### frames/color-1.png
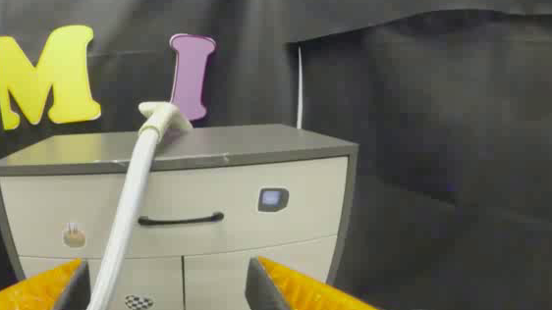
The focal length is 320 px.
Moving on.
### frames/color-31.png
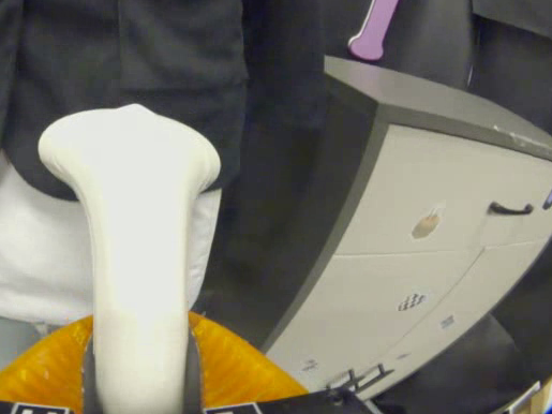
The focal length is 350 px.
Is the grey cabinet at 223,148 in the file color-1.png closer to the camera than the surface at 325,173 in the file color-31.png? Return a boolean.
False

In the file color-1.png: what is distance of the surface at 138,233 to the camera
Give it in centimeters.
38.9 cm.

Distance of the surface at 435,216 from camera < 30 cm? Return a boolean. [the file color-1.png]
False

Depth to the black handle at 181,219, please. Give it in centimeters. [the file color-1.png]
40.9 cm.

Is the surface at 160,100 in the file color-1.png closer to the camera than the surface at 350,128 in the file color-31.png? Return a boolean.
False

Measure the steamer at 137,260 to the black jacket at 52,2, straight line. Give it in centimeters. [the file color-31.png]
21.8 cm.

